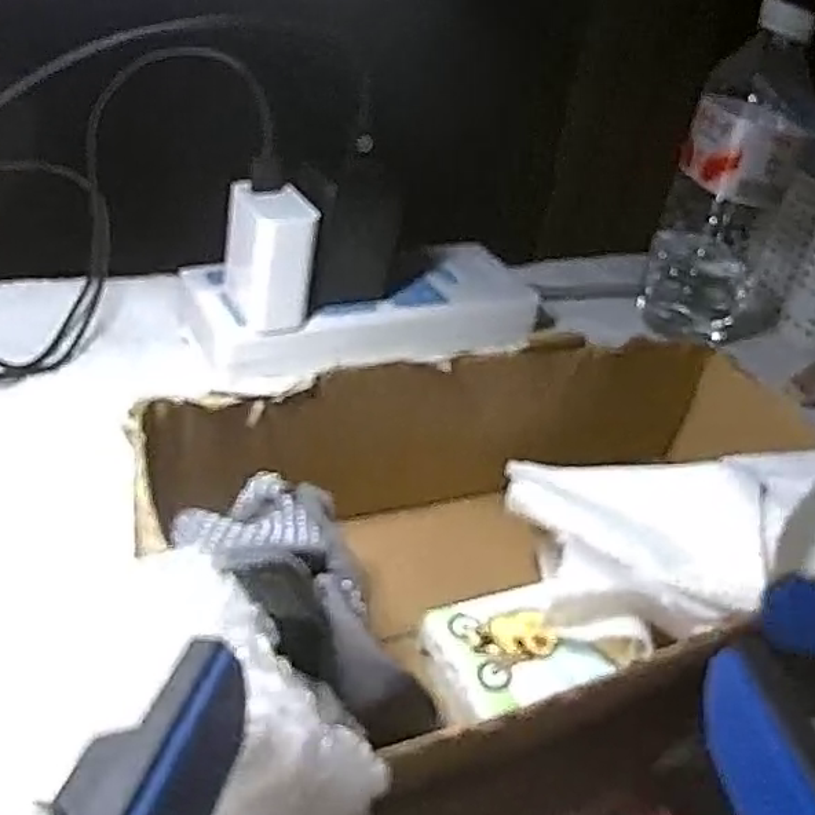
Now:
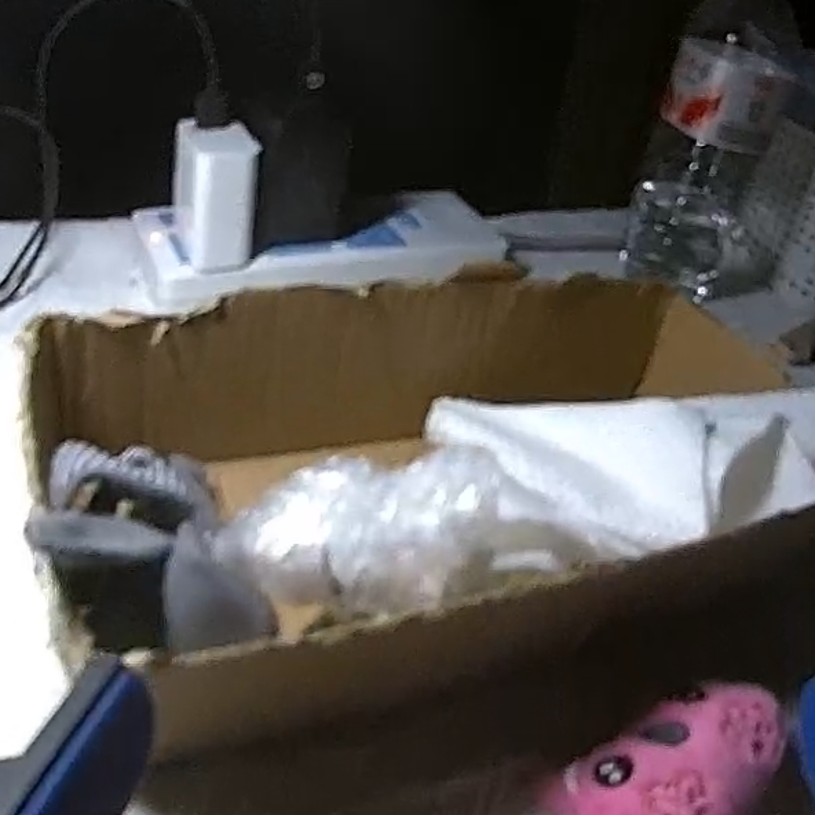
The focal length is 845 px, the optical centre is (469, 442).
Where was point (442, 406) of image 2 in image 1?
[517, 473]
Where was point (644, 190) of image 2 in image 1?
[661, 239]
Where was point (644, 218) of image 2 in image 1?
[662, 266]
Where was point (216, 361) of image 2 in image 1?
[308, 436]
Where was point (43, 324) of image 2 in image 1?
[146, 409]
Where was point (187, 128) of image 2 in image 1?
[242, 191]
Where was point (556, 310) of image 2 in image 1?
[612, 374]
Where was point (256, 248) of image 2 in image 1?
[311, 309]
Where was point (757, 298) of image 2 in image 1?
[765, 339]
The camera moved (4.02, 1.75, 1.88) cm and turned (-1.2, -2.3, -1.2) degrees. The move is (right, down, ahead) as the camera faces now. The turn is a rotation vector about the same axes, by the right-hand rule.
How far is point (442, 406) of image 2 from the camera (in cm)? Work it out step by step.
Match in image 1: (517, 473)
Lens distortion: small
Without the rotation = (517, 473) rotated by (1.2, 2.3, 1.2) degrees = (551, 457)
Shift in x = 551 - 442 = 109 px
Pixels from centre = 551 - 469 = 82 px
Depth = (focal length * move right - pixels from centre * move ahead) / shift = (845 * 4.02 - 82 * 1.88) / 109 = (3396.9 - 154.16) / 109 = 3242.74 / 109 = 29.7 cm
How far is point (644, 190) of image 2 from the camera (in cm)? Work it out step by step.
Match in image 1: (661, 239)
Lens distortion: too large to triangulate
Estimated depth: about 48.1 cm
